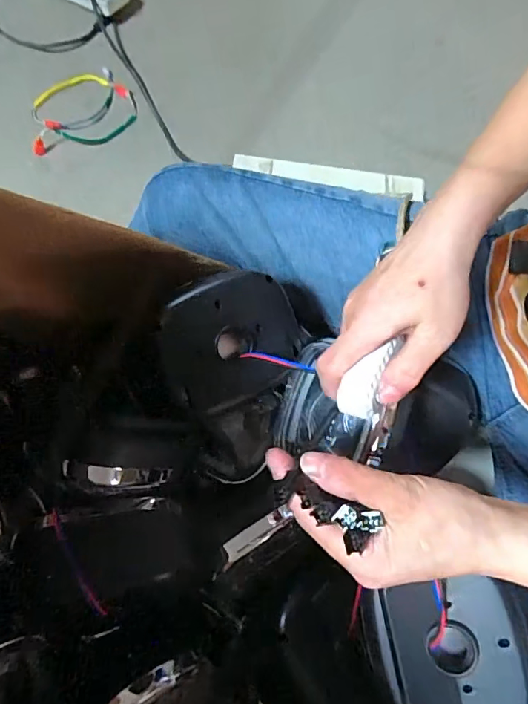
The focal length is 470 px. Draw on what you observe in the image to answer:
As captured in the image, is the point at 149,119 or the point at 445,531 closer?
the point at 445,531

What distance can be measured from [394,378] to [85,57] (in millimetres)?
962

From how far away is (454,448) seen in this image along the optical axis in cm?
39.4

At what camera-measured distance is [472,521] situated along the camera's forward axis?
0.219 meters

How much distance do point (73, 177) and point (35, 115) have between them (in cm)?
13.0

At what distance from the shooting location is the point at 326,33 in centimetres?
95.3

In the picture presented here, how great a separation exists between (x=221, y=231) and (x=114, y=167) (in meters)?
0.597

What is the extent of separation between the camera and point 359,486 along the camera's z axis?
8.86 inches

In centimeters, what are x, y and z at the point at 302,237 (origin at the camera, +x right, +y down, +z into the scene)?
(3.3, -9.9, 40.0)

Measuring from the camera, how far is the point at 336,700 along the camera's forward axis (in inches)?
14.24

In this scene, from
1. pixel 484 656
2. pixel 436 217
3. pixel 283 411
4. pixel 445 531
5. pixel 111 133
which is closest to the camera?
pixel 445 531

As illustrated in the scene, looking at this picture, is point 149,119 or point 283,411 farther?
point 149,119

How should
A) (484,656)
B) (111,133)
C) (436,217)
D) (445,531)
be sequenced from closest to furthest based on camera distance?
(445,531) → (436,217) → (484,656) → (111,133)

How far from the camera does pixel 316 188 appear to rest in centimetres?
40.9

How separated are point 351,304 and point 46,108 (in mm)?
849

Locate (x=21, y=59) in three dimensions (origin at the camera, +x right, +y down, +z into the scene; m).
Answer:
(-0.475, -0.576, 0.901)

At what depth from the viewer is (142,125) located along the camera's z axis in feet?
2.829

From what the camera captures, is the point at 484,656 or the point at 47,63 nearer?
the point at 484,656

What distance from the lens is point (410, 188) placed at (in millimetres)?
699

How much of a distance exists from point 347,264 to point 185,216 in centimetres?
14.7

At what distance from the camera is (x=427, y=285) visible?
0.828 ft

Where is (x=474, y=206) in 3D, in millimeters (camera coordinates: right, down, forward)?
(118, -82, 258)

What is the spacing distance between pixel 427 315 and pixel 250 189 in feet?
0.718
